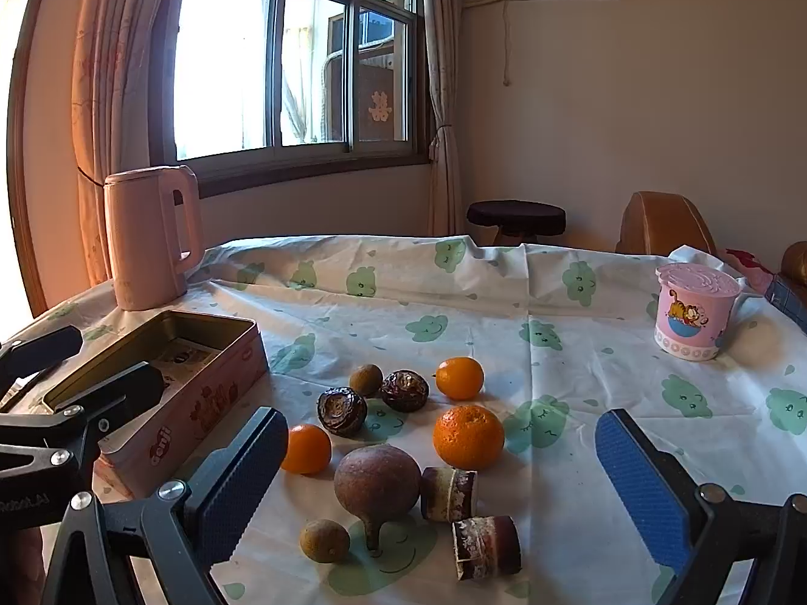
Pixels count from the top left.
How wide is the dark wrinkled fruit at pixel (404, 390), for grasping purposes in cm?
3.7
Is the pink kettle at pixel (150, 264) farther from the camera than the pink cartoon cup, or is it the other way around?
pink kettle
